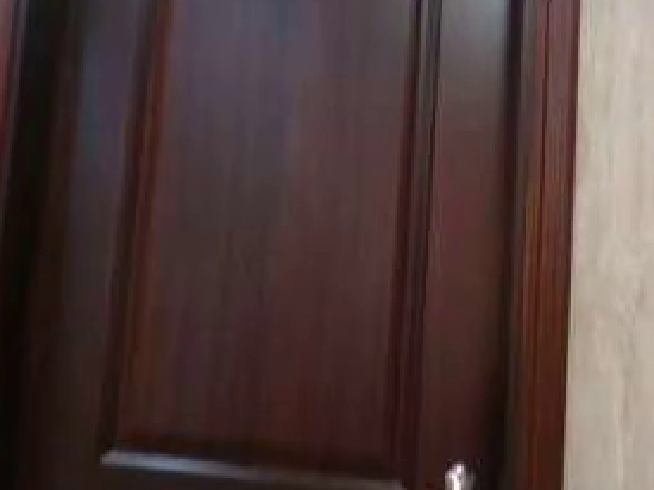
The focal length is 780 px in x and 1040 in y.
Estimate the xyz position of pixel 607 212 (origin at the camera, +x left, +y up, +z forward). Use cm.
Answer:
(-37.4, 3.2, 102.3)

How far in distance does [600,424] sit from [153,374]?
2.010ft

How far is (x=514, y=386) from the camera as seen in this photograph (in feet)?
3.237

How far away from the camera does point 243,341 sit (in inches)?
43.86

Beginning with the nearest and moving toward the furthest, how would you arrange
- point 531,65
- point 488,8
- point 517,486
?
point 517,486 → point 531,65 → point 488,8

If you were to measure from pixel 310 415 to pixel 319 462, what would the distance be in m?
0.052

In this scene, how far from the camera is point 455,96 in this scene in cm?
115.3

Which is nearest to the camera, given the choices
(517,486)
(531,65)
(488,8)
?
(517,486)

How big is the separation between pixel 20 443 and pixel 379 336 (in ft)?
1.676

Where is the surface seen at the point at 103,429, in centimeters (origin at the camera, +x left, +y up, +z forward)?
(31.0, -19.5, 110.5)

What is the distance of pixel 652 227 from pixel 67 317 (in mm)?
813

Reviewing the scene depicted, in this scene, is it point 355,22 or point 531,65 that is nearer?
point 531,65

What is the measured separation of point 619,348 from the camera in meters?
0.988

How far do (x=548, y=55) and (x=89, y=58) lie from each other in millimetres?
657

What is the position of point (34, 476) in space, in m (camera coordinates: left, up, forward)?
(0.403, -0.243, 1.099)

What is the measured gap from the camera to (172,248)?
114.4cm

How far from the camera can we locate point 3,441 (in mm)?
1084

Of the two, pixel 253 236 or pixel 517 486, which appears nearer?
pixel 517 486

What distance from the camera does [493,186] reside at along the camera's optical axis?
1121 mm

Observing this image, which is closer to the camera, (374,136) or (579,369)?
(579,369)

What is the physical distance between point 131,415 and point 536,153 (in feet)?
2.019

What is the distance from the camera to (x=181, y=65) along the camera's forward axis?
1.189 metres

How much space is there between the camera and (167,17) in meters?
1.203
